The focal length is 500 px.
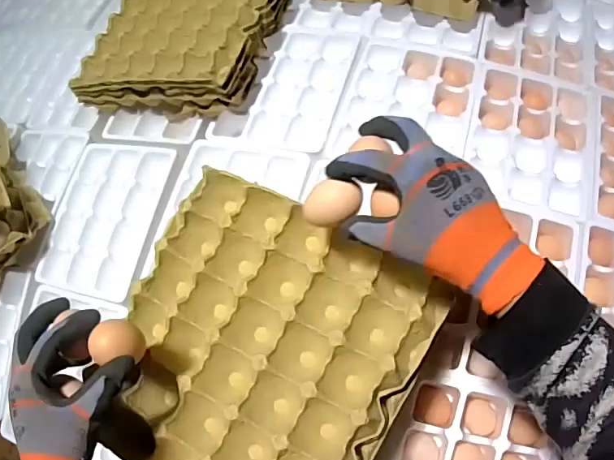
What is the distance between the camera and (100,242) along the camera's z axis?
27.47 inches

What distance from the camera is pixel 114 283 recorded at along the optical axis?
66.7 centimetres

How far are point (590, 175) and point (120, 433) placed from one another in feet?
2.155

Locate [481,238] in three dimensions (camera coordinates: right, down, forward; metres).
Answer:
(0.119, 0.004, 0.328)

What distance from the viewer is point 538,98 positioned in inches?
27.96

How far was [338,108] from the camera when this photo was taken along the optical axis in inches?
28.22

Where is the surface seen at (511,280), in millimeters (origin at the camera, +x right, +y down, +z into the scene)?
(138, 32, 318)

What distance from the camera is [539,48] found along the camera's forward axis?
73.9 cm

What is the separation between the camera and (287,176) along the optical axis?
69.0cm

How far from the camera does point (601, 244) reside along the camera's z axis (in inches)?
23.53

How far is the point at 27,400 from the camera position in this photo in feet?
1.012

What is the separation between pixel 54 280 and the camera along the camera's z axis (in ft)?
2.252

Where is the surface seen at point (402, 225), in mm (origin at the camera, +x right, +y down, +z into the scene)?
(68, -3, 350)
